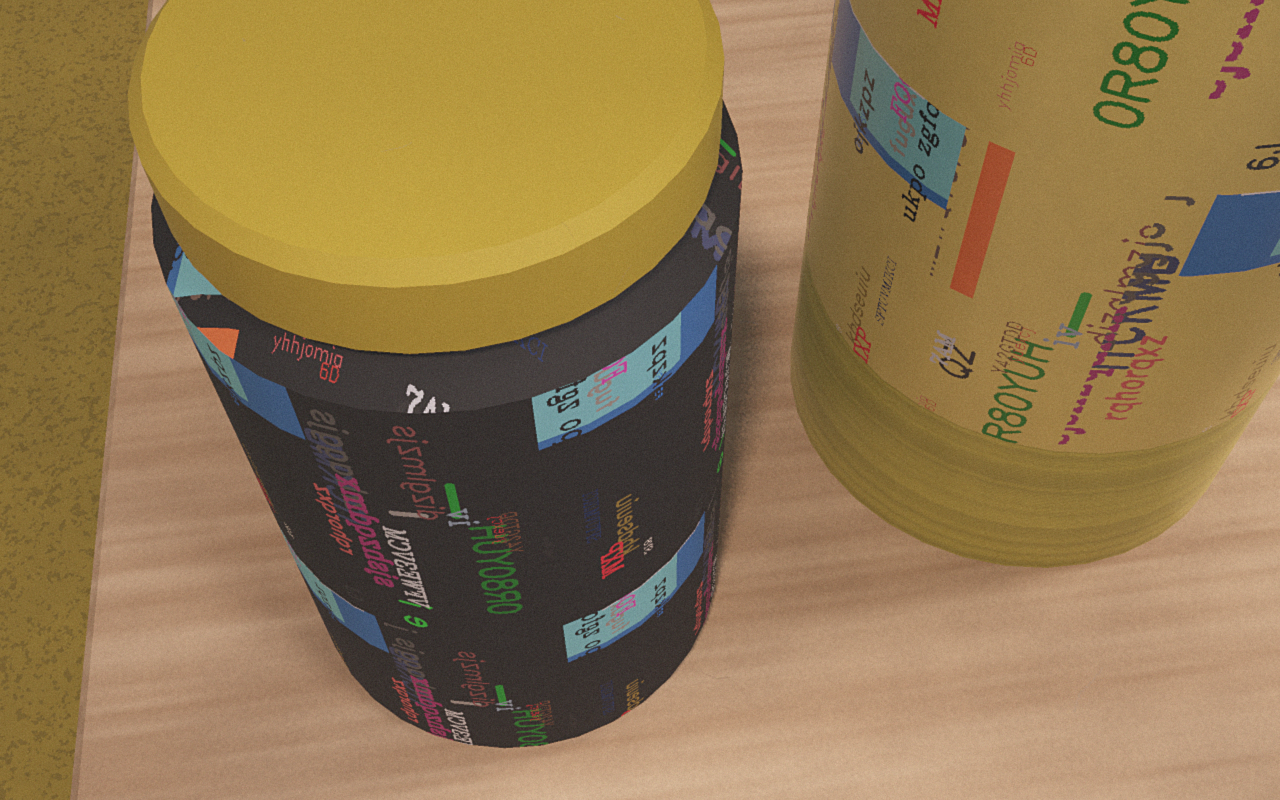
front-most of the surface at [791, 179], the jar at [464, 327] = The jar at [464, 327].
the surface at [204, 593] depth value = 25.7 centimetres.
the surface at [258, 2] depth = 15.8 centimetres.
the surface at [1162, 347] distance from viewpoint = 20.1 centimetres.
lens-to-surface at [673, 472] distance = 18.5 centimetres.
